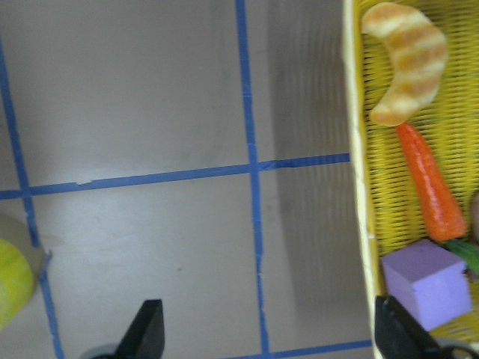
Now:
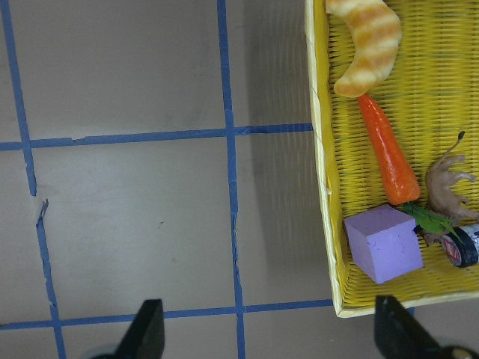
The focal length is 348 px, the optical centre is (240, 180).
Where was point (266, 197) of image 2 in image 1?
[294, 236]
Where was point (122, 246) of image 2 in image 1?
[137, 296]
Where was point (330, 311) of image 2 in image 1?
[365, 352]
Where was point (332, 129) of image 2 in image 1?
[367, 159]
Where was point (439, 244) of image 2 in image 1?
out of view
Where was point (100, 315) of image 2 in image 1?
out of view
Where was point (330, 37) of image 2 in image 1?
[365, 59]
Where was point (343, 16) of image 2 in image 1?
[382, 37]
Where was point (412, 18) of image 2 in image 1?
[455, 34]
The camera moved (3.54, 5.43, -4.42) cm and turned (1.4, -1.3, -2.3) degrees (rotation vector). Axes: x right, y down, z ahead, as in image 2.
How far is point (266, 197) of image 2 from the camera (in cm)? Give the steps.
Match in image 1: (294, 236)
Lens distortion: small
With the camera's turn undone = (294, 236) rotated by (-1.4, 1.3, 2.3) degrees = (300, 247)
Shift in y = 247 - 197 = 50 px
Pixels from centre = 247 - 180 = 67 px
Depth = (focal length * move down - pixels from centre * move ahead) / shift = (348 * 5.43 - 67 * (-4.42)) / 50 = (1889.64 - (-296.14)) / 50 = 2185.78 / 50 = 43.7 cm
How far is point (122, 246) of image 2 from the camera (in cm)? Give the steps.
Match in image 1: (137, 296)
Lens distortion: small
With the camera's turn undone = (137, 296) rotated by (-1.4, 1.3, 2.3) degrees = (140, 301)
Shift in y = 301 - 246 = 55 px
Pixels from centre = 301 - 180 = 121 px
Depth = (focal length * move down - pixels from centre * move ahead) / shift = (348 * 5.43 - 121 * (-4.42)) / 55 = (1889.64 - (-534.82)) / 55 = 2424.46 / 55 = 44.1 cm
